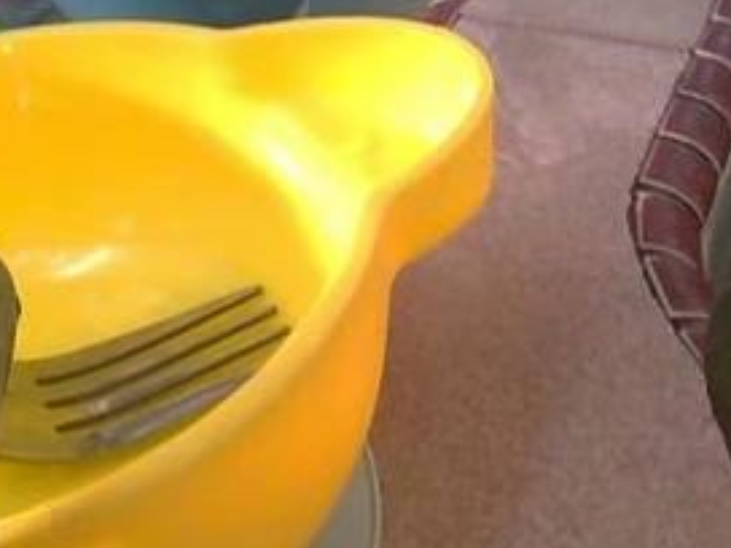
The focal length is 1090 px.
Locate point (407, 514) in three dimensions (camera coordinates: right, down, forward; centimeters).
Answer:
(0.7, 3.8, 17.6)

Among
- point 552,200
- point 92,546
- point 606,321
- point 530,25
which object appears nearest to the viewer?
point 92,546

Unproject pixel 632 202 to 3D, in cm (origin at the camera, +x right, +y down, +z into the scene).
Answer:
(5.7, -1.6, 23.5)

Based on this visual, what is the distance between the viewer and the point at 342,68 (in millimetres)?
167

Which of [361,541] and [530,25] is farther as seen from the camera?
[530,25]

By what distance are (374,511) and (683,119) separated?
136 mm

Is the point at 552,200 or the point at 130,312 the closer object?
the point at 130,312

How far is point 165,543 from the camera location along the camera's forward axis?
0.107m

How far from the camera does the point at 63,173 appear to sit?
17.9 cm

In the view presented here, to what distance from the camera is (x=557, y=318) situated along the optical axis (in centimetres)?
20.8

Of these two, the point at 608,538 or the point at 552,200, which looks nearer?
the point at 608,538

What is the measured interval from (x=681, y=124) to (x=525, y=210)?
2.00 inches

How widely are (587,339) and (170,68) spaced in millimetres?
90

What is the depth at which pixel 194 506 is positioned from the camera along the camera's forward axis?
107 mm

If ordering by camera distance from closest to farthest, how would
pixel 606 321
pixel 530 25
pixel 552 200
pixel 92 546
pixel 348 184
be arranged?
pixel 92 546, pixel 348 184, pixel 606 321, pixel 552 200, pixel 530 25

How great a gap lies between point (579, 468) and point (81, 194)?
3.71 inches

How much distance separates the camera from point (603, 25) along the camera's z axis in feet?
0.962

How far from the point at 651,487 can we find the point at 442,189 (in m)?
0.068

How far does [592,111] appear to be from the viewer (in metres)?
0.262

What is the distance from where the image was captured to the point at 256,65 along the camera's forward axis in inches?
6.70

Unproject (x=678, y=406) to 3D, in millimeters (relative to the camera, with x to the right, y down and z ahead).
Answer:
(53, 22, 191)

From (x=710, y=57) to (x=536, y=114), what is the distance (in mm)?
52

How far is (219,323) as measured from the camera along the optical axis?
0.577 ft
